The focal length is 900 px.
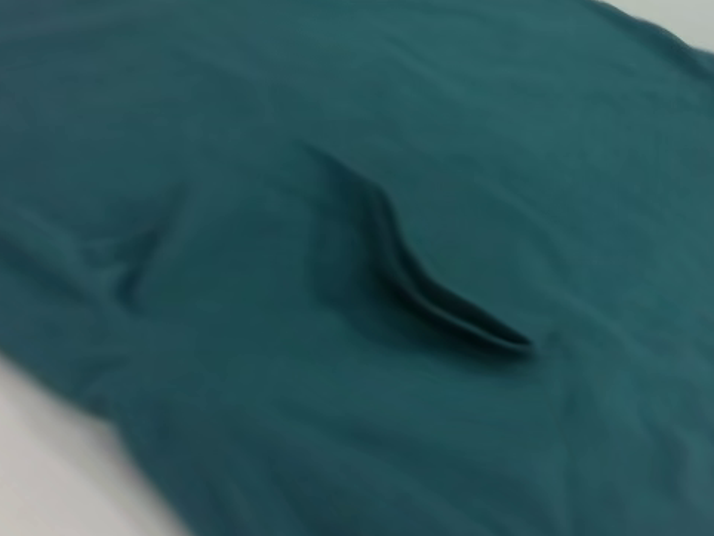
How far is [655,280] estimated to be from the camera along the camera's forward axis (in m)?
0.38

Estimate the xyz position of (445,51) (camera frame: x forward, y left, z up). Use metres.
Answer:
(0.513, -0.050, 0.123)

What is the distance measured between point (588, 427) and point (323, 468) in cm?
9.7

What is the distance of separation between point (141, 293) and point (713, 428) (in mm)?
207

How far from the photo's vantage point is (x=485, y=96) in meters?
0.48

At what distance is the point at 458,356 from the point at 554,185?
135 mm

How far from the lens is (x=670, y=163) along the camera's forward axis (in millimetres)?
461

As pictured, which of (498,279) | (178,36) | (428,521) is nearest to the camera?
(428,521)

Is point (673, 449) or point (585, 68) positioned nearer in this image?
point (673, 449)

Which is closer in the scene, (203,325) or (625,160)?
(203,325)

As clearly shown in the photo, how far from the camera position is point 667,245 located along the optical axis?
0.41 metres

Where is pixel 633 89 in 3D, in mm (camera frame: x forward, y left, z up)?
(516, -156, 101)

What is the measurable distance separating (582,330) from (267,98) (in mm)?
192

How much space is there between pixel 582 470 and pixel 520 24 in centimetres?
33.9

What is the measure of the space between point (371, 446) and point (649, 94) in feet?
1.05

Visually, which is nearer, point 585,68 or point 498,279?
point 498,279

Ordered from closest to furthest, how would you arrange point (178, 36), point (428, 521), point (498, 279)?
point (428, 521) < point (498, 279) < point (178, 36)

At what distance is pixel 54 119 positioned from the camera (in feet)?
1.30

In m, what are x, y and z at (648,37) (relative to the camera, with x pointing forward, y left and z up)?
(0.562, -0.179, 0.142)

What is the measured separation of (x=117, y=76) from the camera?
1.418 ft

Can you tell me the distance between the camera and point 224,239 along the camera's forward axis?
34.4 centimetres

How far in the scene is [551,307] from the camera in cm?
35.9

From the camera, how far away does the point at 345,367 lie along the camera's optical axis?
0.31 meters
